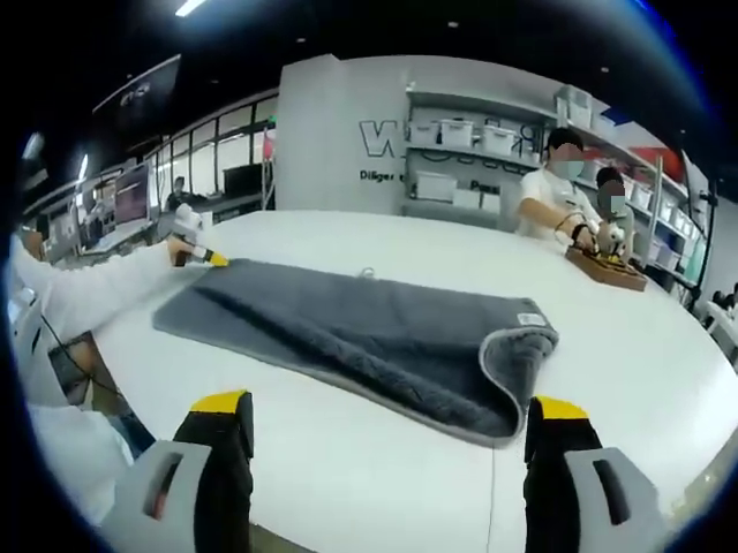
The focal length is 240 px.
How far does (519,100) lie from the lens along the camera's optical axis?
184.5 cm

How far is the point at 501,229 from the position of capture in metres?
1.43

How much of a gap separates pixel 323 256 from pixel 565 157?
1.27m

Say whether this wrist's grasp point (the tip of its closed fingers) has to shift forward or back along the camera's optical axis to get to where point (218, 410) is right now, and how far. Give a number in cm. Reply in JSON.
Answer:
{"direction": "back", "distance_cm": 5.3}

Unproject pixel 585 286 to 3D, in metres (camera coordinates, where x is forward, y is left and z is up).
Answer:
(0.545, -0.611, 0.001)

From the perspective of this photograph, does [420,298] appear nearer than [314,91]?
Yes

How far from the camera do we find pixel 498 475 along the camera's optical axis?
151 mm

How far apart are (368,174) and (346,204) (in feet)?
1.54

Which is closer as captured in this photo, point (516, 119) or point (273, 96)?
point (516, 119)

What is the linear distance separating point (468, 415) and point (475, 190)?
9.066 ft

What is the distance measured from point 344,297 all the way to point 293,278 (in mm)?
136

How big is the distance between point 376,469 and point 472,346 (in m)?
0.20

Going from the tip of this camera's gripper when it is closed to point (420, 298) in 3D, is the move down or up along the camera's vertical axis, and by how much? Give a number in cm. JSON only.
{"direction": "up", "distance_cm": 3.4}

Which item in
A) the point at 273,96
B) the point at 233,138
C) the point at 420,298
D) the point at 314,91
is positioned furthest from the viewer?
the point at 233,138

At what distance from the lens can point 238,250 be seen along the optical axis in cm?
65.6

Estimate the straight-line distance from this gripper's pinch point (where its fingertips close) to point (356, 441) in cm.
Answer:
11.5

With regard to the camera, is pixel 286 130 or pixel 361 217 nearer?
pixel 361 217

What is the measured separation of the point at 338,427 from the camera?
205mm

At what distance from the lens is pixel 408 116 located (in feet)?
7.33

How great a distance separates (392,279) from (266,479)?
425mm

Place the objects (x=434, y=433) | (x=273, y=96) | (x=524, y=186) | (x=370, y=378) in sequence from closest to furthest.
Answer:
(x=434, y=433) → (x=370, y=378) → (x=524, y=186) → (x=273, y=96)

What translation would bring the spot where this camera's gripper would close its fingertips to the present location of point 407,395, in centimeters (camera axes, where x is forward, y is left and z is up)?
(10.3, -1.5, -5.6)

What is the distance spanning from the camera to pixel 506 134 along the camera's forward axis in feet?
5.32

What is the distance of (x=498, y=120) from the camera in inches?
80.36

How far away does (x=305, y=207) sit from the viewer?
297.9 cm

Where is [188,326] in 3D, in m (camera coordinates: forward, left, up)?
(0.306, 0.319, -0.066)

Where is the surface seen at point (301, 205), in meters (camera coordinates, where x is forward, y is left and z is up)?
(2.965, 1.054, 1.067)
